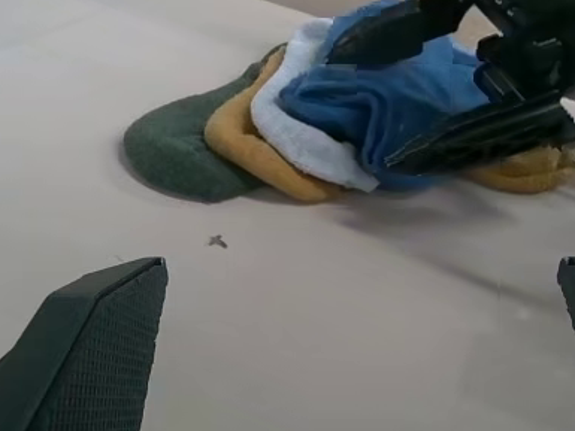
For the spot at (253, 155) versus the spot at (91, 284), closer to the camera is the spot at (91, 284).
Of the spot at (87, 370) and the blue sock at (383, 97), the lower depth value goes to the spot at (87, 370).
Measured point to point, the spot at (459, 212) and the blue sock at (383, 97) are 6 cm apart.
